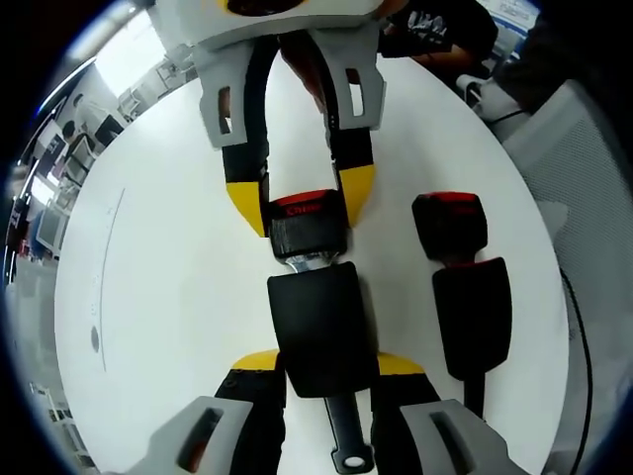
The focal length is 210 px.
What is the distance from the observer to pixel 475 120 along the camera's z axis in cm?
18.2

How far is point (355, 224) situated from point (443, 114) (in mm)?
196

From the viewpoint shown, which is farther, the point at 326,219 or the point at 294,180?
the point at 294,180

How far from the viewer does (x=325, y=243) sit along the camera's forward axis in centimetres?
12.3

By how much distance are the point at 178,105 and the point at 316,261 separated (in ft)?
1.55

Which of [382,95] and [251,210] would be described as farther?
[251,210]

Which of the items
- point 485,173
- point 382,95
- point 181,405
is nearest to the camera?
point 382,95

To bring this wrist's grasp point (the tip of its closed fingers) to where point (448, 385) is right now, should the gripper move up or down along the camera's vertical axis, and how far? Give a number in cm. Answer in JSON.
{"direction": "down", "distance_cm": 3.6}

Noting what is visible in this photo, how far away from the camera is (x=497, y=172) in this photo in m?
0.15

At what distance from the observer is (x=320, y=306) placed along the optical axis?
4.14 inches

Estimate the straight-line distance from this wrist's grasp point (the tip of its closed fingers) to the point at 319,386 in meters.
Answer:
0.02

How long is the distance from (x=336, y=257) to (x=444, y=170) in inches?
5.07

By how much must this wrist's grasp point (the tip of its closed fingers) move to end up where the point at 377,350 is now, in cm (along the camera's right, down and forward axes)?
(3.0, 0.5, 0.8)

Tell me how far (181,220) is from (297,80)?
0.25m

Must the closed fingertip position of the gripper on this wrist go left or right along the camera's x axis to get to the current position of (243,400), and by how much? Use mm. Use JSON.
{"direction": "left", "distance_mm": 33}

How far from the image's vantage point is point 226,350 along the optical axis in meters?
0.13

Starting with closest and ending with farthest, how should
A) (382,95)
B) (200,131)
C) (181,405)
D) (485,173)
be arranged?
(382,95) < (181,405) < (485,173) < (200,131)

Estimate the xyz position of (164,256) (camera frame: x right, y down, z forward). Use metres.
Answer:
(-0.157, 0.004, 0.161)

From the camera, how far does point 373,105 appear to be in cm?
8.7

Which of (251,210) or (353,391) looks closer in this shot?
(353,391)

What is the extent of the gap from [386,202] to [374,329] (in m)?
0.09

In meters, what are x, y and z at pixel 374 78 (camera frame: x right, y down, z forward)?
(0.024, -0.086, 0.076)

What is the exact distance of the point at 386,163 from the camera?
0.17 metres

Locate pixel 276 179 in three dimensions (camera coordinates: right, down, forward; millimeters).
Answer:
(-43, -63, 171)

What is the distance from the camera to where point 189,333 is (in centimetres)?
13.7

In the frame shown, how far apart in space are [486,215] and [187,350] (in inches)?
11.01

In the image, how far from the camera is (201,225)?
166mm
